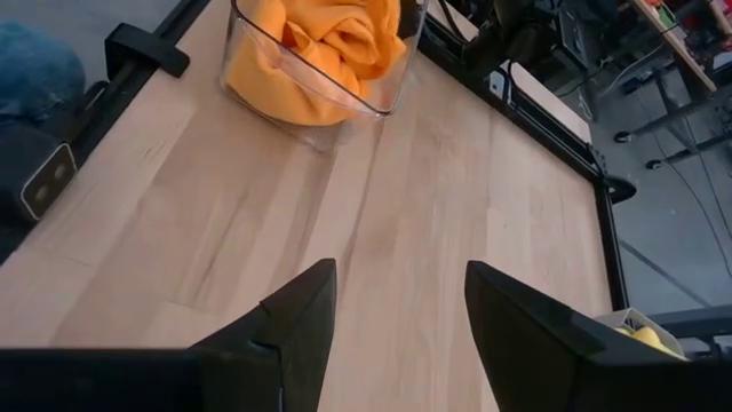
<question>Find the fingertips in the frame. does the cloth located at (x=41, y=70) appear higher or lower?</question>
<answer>Higher.</answer>
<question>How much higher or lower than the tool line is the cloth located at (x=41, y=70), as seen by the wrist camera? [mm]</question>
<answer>56 mm up.</answer>
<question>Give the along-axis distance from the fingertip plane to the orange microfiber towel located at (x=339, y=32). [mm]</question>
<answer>309 mm.</answer>
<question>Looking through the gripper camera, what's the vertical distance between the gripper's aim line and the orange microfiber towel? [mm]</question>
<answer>90 mm up.</answer>
